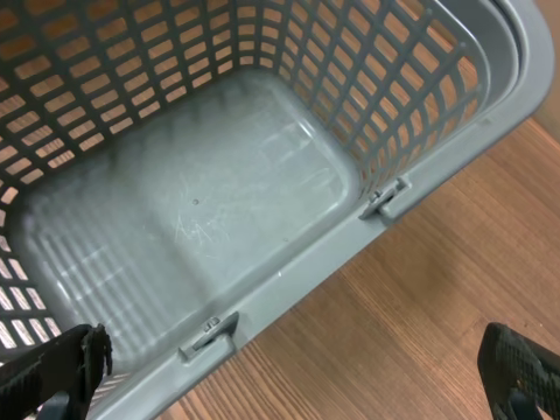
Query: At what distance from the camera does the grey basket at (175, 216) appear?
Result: The grey basket at (175, 216) sits about 425 mm away.
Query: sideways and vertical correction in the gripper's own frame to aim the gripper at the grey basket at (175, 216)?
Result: The in-plane displacement from the gripper axis to the grey basket at (175, 216) amounts to 129 mm to the left and 120 mm down.
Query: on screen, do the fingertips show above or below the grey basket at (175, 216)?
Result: In the image, the fingertips are below the grey basket at (175, 216).
